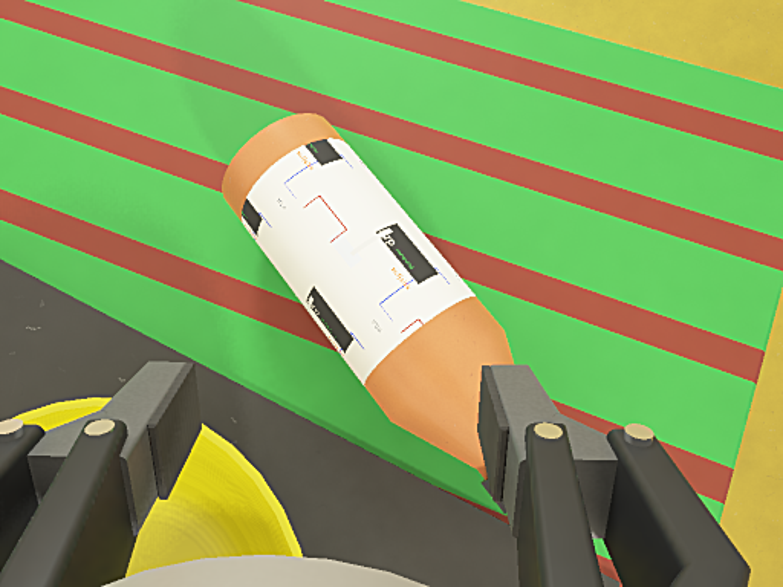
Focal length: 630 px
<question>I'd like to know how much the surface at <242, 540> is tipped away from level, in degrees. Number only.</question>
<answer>39</answer>
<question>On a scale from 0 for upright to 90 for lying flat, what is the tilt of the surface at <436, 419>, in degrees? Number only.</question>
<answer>45</answer>
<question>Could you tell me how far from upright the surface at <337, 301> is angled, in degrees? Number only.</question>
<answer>52</answer>
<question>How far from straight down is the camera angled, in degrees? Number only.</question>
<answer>16</answer>
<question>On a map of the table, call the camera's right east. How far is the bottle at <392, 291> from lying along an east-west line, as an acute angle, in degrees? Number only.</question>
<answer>53</answer>
